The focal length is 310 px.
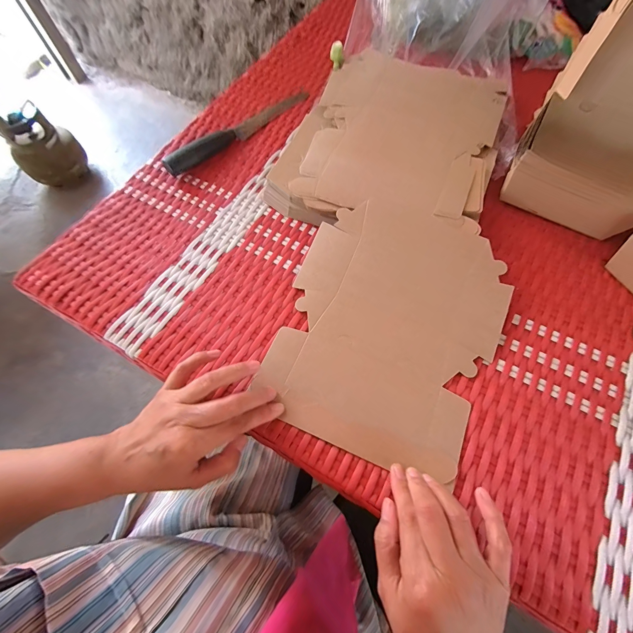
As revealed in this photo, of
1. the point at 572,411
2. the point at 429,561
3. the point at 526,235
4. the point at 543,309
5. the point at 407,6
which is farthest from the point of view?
the point at 407,6

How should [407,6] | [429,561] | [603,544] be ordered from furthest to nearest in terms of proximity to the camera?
[407,6] > [603,544] > [429,561]

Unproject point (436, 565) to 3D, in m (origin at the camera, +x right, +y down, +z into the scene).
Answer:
(0.079, 0.163, 0.203)

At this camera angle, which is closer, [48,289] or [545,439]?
[545,439]

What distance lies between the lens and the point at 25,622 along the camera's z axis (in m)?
0.172

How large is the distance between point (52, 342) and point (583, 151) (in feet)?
4.722

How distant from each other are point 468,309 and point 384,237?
0.116 metres

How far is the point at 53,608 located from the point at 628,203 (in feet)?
1.836

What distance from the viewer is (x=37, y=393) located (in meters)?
1.051

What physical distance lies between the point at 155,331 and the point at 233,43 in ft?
5.233

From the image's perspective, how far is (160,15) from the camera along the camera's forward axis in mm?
1451

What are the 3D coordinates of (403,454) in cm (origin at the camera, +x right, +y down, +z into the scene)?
(7.7, 12.2, 27.5)

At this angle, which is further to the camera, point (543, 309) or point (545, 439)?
point (543, 309)

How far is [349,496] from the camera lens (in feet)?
0.857

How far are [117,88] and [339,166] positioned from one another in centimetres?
222.6

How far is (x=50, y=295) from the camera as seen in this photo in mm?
341

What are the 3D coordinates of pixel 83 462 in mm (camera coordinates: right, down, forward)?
(-195, 122, 260)

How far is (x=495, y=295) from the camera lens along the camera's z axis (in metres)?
0.322

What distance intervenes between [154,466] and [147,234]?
262 mm

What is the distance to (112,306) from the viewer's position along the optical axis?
0.331 meters

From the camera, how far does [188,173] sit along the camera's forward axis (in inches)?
16.39

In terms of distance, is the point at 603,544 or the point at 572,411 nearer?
the point at 603,544

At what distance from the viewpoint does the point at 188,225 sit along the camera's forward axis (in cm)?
38.4
